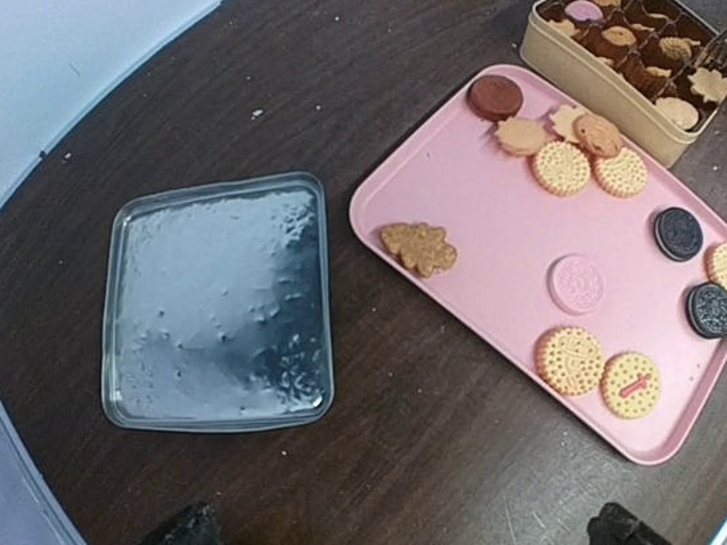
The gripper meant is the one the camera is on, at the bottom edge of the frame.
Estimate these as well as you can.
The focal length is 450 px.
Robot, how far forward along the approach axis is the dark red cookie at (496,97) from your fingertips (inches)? Approx. 12.5 in.
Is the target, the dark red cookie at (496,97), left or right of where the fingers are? Right.
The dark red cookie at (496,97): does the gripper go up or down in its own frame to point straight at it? Up.
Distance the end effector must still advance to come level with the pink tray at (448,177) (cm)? Approx. 28.3 cm.
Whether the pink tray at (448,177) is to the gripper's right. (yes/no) Yes.
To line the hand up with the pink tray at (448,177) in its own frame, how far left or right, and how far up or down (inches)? Right: 1.3 in / up: 1.5 in.
